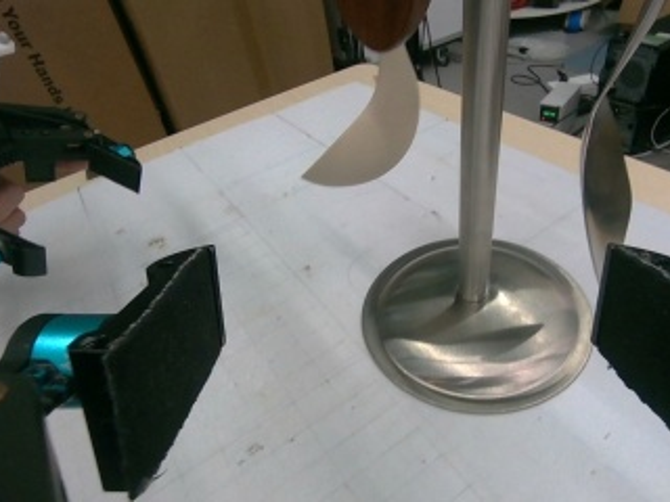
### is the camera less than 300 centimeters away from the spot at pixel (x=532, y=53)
yes

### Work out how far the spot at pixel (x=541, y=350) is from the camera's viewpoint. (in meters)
0.261 meters

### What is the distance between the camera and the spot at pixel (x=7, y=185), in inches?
11.8 inches

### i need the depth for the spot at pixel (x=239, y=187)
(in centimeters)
47.6 centimeters

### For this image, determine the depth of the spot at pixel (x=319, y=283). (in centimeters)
34.8 centimeters

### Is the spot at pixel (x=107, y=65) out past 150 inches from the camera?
no

